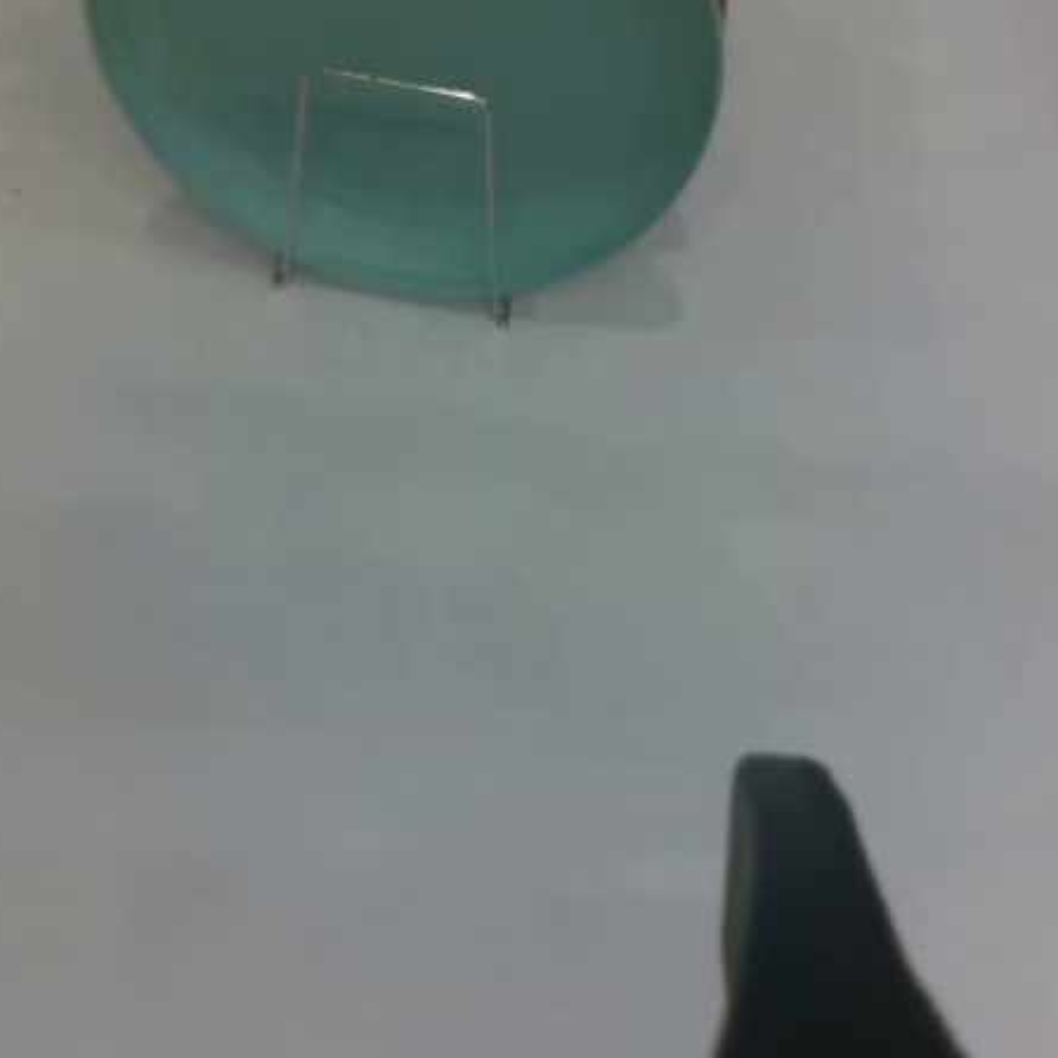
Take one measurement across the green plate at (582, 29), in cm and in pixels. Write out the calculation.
Actual size ≈ 19.8 cm
Opposite edges: (126, 112), (716, 112)
Size in the image = 716 - 126 = 590 px
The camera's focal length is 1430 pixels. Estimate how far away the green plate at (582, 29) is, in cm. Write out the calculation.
Depth = focal length * actual size / size in the image = 1430 * 19.8 / 590 = 48.0 cm
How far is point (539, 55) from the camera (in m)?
0.47
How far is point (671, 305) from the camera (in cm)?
53.5
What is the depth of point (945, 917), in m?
0.43
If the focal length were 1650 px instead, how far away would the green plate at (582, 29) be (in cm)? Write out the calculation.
Depth = focal length * actual size / size in the image = 1650 * 19.8 / 590 = 55.4 cm
